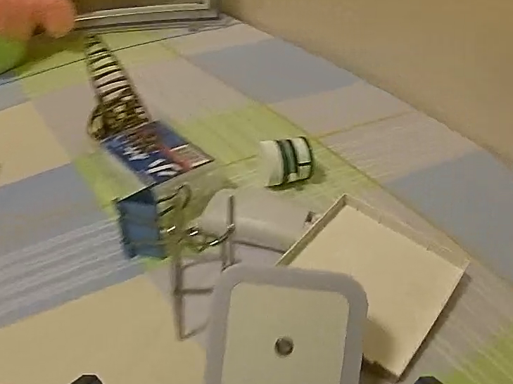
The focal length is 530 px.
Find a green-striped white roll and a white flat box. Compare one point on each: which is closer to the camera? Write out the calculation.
Green-striped white roll: pixel (288, 162), depth ≈ 34.4 cm
White flat box: pixel (379, 276), depth ≈ 28.1 cm
Comparison: 28.1 < 34.4
Closer: white flat box
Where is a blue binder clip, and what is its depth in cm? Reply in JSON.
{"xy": [143, 226], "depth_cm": 29.2}
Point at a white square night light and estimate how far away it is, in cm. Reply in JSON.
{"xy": [284, 346], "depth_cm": 21.2}
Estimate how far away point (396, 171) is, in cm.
37.7
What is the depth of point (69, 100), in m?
0.47
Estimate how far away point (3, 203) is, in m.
0.35
